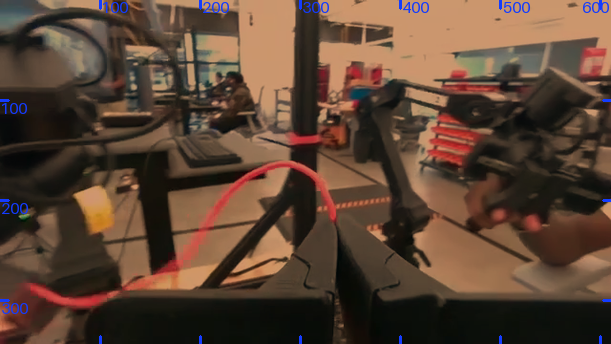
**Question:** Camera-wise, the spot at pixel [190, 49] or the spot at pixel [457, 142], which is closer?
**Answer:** The spot at pixel [457, 142].

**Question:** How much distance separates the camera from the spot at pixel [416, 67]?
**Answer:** 5.29 m.

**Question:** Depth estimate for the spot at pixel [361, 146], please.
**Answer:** 4.52 m.

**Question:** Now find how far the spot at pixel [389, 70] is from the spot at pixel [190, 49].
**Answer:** 3.31 m.

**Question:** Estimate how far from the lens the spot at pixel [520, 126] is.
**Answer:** 0.44 m.

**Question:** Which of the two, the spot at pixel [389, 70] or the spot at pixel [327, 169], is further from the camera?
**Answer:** The spot at pixel [389, 70].

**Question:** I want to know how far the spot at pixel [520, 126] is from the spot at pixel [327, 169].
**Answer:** 3.77 m.

